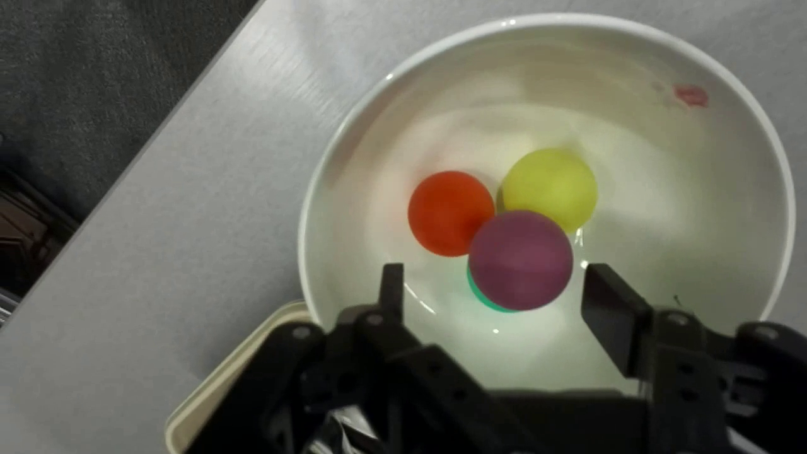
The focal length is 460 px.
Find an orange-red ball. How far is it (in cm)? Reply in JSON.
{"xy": [449, 213], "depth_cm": 20.8}
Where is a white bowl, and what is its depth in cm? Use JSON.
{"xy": [681, 196], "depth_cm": 19.6}
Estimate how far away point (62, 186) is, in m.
1.144
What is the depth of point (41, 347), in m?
0.316
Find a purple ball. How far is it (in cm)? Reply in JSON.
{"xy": [521, 260], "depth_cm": 18.7}
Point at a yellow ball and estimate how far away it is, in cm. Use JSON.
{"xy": [550, 190], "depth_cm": 20.1}
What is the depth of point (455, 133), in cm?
22.0
